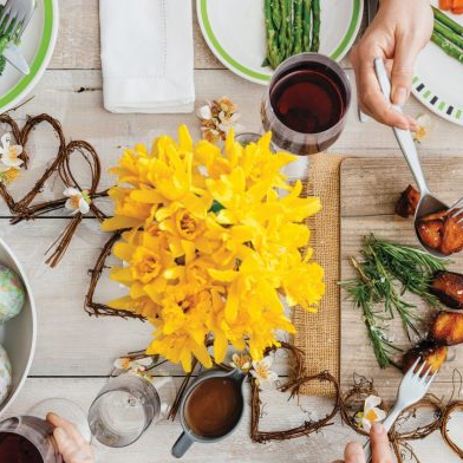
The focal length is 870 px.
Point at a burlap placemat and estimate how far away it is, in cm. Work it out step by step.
Position in the image: (326, 255)
Edges: (319, 395), (326, 154)
Size in the image = √((326 − 319)² + (395 − 154)²) = 241 px
Actual size ≈ 29.3 cm
Distance from the camera = focal length × actual size ÷ size in the image = 870 × 29.3 ÷ 241 = 105.8 cm
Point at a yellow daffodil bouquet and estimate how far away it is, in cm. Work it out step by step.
Position in the image: (212, 247)
Edges: (178, 129), (252, 358)
Size in the image = √((252 − 178)² + (358 − 129)²) = 241 px
Actual size ≈ 20.1 cm
Distance from the camera = focal length × actual size ÷ size in the image = 870 × 20.1 ÷ 241 = 72.6 cm
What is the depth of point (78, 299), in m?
1.061
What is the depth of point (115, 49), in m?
1.037
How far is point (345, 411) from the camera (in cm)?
104.8
